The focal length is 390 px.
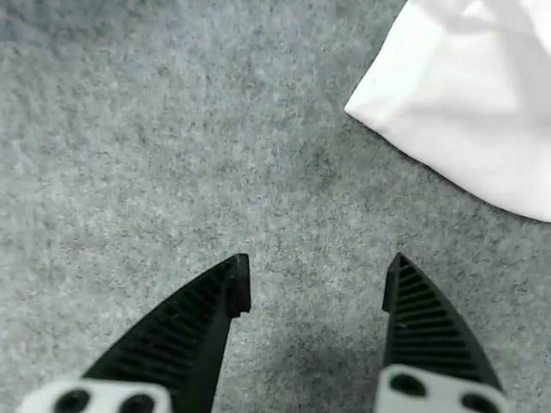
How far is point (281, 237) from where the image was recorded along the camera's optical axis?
0.583ft

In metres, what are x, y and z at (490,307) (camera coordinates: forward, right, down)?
(0.189, 0.108, 0.051)

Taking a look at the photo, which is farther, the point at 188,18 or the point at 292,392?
the point at 292,392

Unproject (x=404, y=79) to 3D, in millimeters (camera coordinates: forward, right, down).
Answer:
(161, 57, -50)

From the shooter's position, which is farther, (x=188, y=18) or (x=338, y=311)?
(x=338, y=311)

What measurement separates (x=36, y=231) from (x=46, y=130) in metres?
0.045

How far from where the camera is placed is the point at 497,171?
0.172m

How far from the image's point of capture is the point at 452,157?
170mm

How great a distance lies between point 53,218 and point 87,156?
3.3 cm

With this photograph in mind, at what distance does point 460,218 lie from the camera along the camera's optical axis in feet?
0.583

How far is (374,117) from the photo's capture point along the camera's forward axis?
16.4 cm

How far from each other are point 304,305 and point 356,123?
0.088 metres

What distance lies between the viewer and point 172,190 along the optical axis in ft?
0.560

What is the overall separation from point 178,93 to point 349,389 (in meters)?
0.164

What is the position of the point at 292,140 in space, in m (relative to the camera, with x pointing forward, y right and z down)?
(0.167, 0.011, -0.026)

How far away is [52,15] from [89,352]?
151 millimetres

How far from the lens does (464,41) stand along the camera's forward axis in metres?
0.158

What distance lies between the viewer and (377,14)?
15.5 centimetres

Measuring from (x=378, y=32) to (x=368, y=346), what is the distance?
143mm

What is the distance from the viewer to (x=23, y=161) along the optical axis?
0.166 m
